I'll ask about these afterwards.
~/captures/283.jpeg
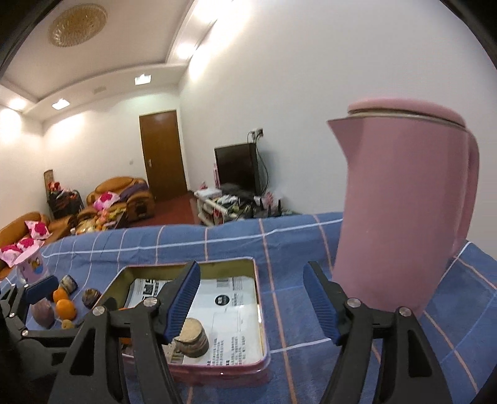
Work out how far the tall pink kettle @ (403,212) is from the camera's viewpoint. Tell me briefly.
Approximately 99 millimetres.
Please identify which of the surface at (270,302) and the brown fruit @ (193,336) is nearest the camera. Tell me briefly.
The brown fruit @ (193,336) is closer to the camera.
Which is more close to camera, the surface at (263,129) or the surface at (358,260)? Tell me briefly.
The surface at (358,260) is closest.
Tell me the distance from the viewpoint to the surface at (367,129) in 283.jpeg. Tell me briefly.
It's 106 millimetres away.
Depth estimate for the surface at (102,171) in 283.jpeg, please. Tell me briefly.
Roughly 3154 millimetres.
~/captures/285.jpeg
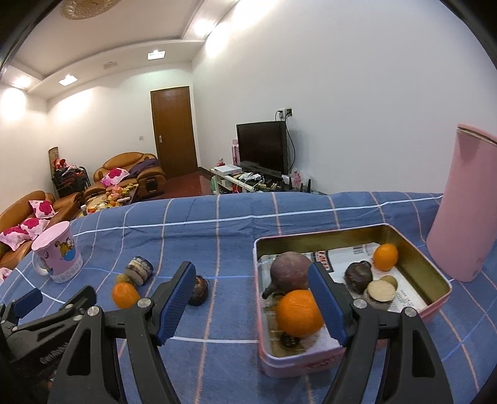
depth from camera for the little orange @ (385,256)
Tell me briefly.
Estimated at 195 millimetres.
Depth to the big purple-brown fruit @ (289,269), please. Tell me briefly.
175 millimetres.
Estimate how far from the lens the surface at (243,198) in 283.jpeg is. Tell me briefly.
It's about 1683 millimetres away.
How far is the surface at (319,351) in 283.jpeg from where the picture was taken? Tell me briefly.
142 millimetres, roughly.
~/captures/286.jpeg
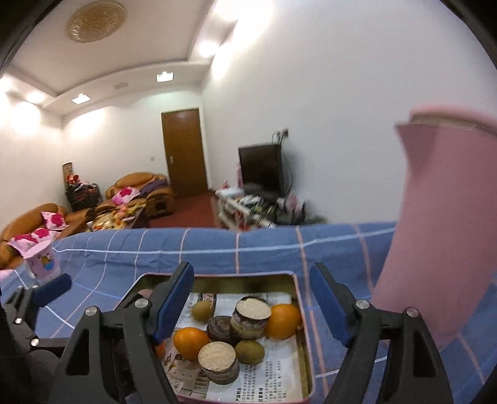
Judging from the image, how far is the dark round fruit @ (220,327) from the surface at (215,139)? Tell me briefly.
~3555 millimetres
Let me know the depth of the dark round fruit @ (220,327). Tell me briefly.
163 millimetres from the camera.
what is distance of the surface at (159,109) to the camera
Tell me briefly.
It's about 3508 millimetres away.
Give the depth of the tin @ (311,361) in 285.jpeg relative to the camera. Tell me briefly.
Maybe 97 millimetres.
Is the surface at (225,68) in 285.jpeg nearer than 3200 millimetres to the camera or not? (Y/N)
Y.
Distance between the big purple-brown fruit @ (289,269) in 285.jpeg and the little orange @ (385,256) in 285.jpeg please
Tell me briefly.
Around 137 millimetres.
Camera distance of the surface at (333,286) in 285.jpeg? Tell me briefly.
Roughly 84 millimetres.
